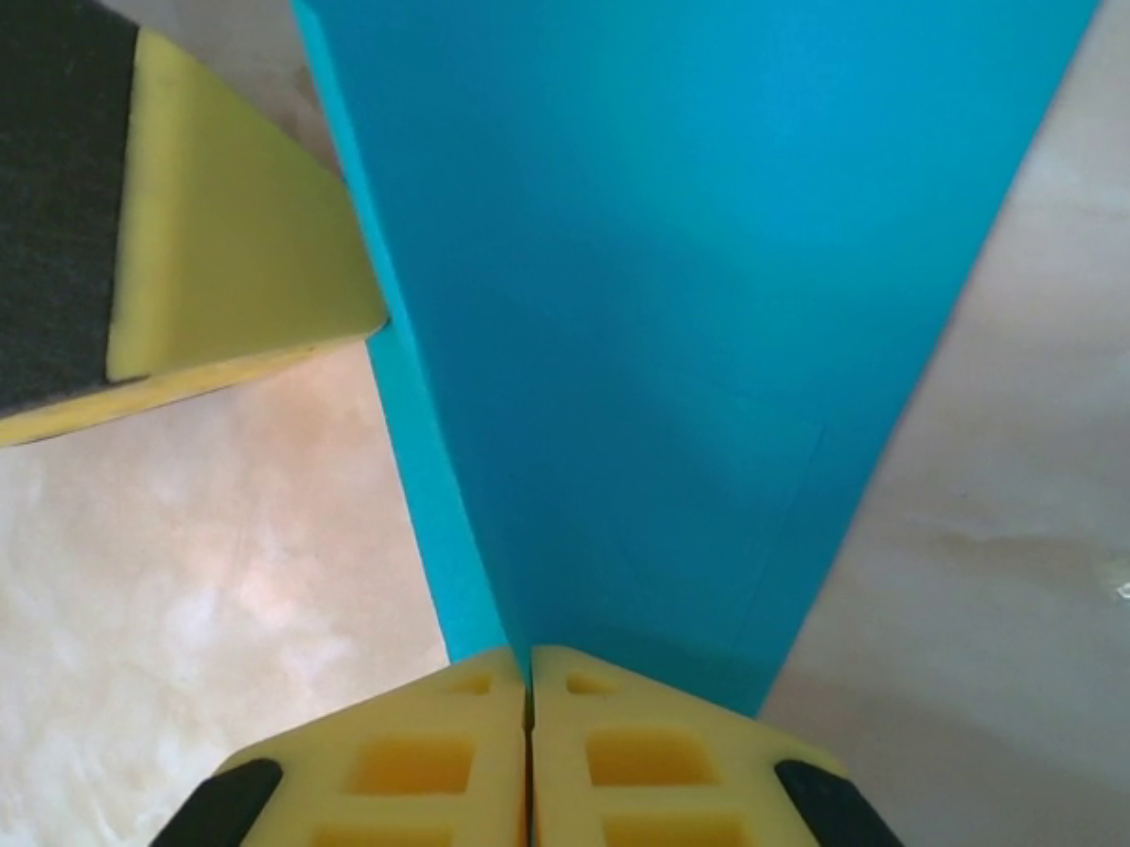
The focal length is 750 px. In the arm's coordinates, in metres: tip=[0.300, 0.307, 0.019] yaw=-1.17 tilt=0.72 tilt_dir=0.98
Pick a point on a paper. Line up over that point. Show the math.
Paper: pixel (683, 282)
Going straight down, the gripper lands at: (565, 667)
Gap right in the image ≈ 0.018 m
Gap up in the image ≈ 0.051 m
Image right, in the arm's axes = (cos(yaw), sin(yaw)) = (cos(-1.17), sin(-1.17)) = (0.390, -0.921)
Image up, in the arm's axes = (-sin(yaw), cos(yaw)) = (0.921, 0.390)
Move = gap right · image right + gap up · image up = 0.018 · (0.390, -0.921) + 0.051 · (0.921, 0.390) = (0.054, 0.003) m
Target = tip + move = (0.300, 0.307) + (0.054, 0.003) = (0.354, 0.310) m
Distance to move = √(0.054² + 0.003²) = 0.054 m
Lined up already (within 0.02 m)? 0.054 ≥ 0.02, so no
